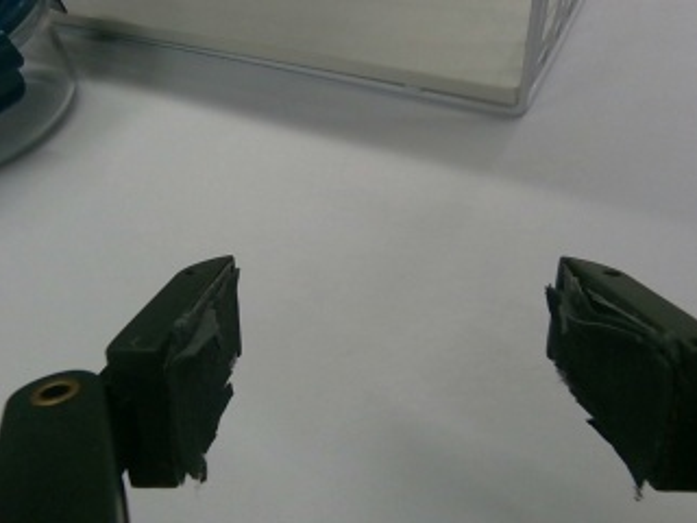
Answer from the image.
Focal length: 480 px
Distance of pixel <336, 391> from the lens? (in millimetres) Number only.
170
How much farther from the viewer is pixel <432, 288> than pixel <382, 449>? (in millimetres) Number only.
32
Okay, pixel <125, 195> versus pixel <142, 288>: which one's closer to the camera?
pixel <142, 288>
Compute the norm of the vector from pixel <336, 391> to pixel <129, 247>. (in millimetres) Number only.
127
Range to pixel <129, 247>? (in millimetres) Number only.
227
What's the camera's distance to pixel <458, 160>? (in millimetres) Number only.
225
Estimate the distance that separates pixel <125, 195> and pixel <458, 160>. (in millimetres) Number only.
172
